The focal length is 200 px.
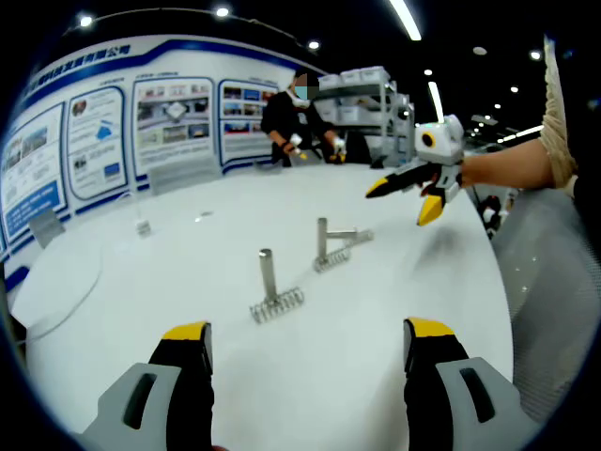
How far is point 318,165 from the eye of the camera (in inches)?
56.44

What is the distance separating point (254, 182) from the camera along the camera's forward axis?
840mm

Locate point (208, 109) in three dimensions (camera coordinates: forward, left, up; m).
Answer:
(1.758, 1.083, 1.363)

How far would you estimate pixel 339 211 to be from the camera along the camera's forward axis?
1.447ft

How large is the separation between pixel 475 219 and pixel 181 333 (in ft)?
2.082

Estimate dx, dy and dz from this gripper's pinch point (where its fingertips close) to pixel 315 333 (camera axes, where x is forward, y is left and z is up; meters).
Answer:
(0.038, -0.007, -0.029)

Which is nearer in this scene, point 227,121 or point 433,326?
point 433,326

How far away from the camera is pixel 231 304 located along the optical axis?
183 millimetres

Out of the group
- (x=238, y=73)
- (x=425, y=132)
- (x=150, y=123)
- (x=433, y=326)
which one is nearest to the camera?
(x=433, y=326)

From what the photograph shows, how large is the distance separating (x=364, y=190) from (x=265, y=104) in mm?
2393

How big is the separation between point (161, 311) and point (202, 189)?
2.394 ft

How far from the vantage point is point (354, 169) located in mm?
1241

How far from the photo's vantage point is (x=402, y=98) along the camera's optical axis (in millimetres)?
2019

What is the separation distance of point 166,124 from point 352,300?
2246mm

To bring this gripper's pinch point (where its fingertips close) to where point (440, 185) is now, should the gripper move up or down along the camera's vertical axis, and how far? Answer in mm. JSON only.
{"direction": "up", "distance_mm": 120}

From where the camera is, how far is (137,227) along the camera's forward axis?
30.0 centimetres

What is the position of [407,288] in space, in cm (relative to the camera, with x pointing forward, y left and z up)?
(19.7, -11.7, -6.6)

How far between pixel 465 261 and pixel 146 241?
581mm

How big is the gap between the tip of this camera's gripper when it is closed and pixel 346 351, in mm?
51

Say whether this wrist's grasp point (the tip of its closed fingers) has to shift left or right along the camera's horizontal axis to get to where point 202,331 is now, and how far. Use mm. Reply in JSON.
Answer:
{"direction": "left", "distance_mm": 56}

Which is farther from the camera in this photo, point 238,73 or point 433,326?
point 238,73

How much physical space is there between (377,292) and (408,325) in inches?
4.68

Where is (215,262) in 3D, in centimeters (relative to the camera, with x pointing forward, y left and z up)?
(25.5, 12.3, -4.5)

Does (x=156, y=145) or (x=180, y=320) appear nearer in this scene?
(x=180, y=320)

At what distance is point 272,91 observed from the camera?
230.6cm

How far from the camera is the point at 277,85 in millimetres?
2328

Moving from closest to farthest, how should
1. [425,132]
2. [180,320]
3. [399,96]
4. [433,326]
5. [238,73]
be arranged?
[433,326] < [180,320] < [425,132] < [238,73] < [399,96]
